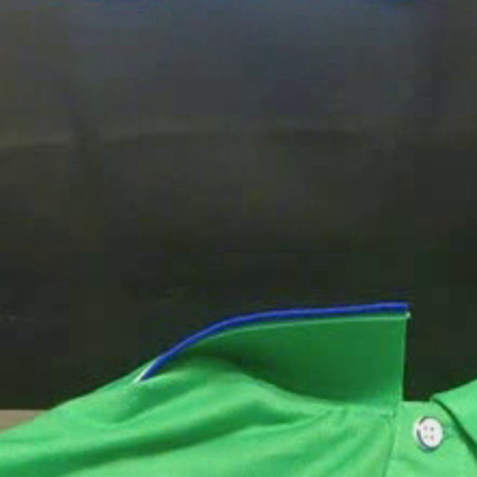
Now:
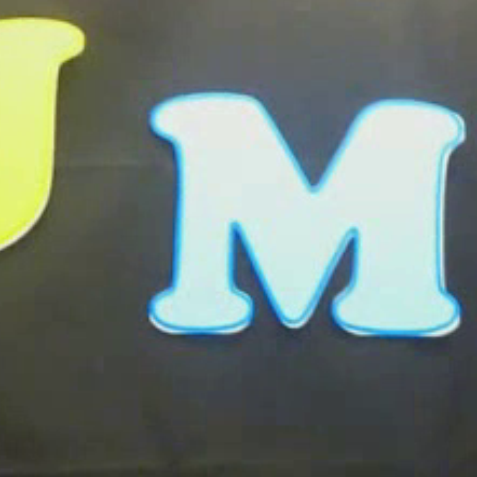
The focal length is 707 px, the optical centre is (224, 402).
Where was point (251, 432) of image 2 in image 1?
[175, 104]
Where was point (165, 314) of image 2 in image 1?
out of view
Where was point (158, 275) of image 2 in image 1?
out of view
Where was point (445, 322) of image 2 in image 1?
out of view
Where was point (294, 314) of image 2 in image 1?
out of view
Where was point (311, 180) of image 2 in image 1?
out of view
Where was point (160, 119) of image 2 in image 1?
out of view
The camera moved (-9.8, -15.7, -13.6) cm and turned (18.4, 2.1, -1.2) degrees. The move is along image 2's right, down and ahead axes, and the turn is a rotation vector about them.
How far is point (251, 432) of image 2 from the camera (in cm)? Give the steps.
Same point in image 1: (175, 104)
Lens distortion: too large to triangulate
Depth by eye ≈ 82.9 cm
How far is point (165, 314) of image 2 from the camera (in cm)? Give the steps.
Same point in image 1: out of view, so can't triangulate
Depth by eye ≈ 77.8 cm
